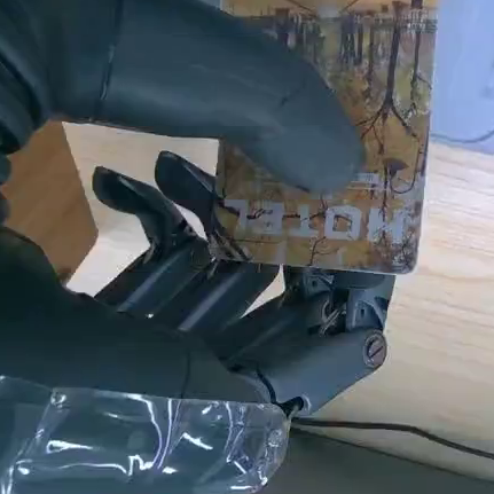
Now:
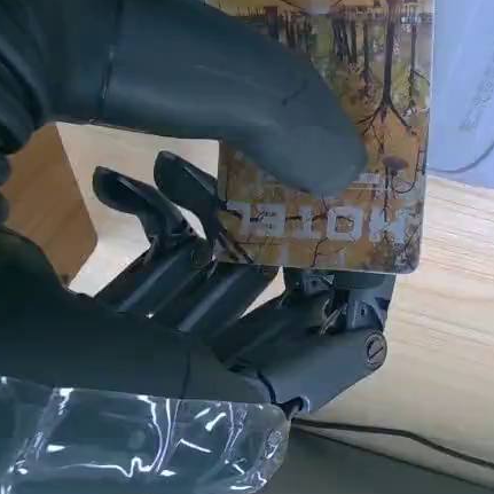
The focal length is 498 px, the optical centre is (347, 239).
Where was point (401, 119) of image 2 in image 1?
moved
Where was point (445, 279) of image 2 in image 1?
[448, 259]
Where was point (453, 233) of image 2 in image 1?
[458, 210]
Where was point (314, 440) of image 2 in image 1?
[316, 441]
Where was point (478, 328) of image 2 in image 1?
[481, 310]
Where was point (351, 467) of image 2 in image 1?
[354, 466]
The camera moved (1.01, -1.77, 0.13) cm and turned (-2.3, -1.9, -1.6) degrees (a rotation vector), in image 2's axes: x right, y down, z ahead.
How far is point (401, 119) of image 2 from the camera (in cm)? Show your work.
In image 1: it moved, so can't triangulate
Depth by eye: about 11.8 cm
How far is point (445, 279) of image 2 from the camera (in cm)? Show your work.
In image 1: (448, 259)
Lens distortion: small
Corrected for the turn = (448, 259) rotated by (2.3, 1.9, 1.6) degrees = (465, 242)
Parallax in y = 242 - 279 = -37 px
Pixels from centre = 242 - 239 = 3 px
Depth = (focal length * move down - pixels from centre * move ahead) / parallax = (498 * (-1.77) - 3 * 0.13) / (-37) = (-881.46 - 0.39) / (-37) = -881.85 / (-37) = 23.8 cm
